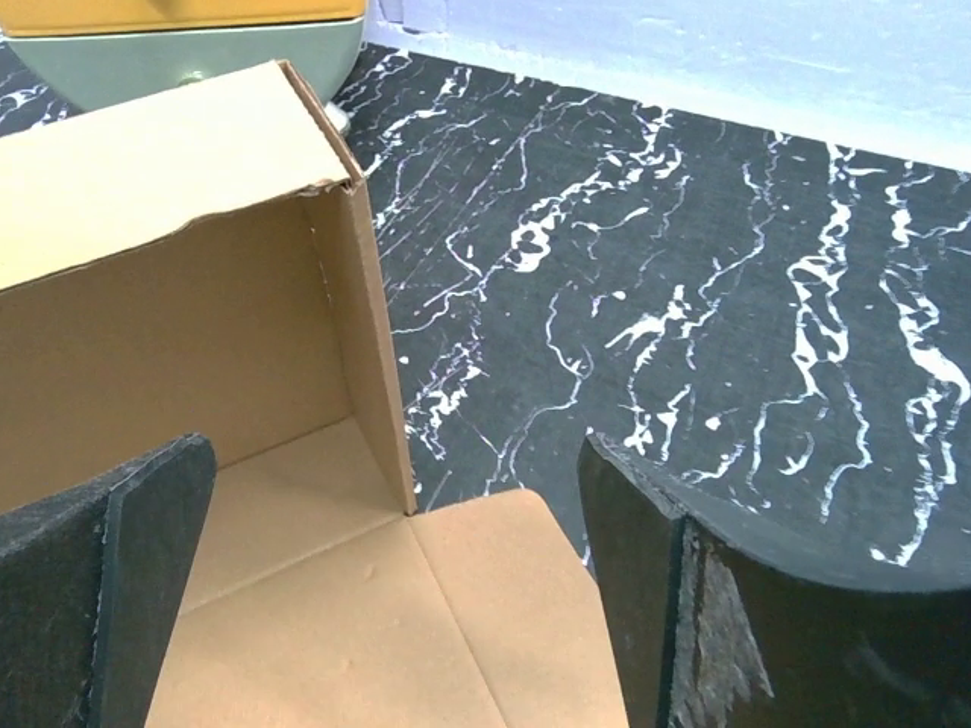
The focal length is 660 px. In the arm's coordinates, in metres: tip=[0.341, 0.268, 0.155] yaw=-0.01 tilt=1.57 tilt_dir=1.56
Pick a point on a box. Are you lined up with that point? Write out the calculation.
Box: at (82, 291)
Spot straight below the gripper: (435, 646)
Gap right in the picture ≈ -0.102 m
Gap up in the picture ≈ 0.071 m
Picture right, in the arm's axes = (cos(yaw), sin(yaw)) = (cos(-0.01), sin(-0.01)) = (1.000, -0.010)
Picture up, in the arm's axes = (-sin(yaw), cos(yaw)) = (0.010, 1.000)
Move = gap right × picture right + gap up × picture up = -0.102 × (1.000, -0.010) + 0.071 × (0.010, 1.000) = (-0.101, 0.072) m
New position = tip + move = (0.341, 0.268) + (-0.101, 0.072) = (0.240, 0.340) m
Length of the move = √((-0.101)² + 0.072²) = 0.124 m
Lined up (within 0.02 m)? 0.124 ≥ 0.02, so no
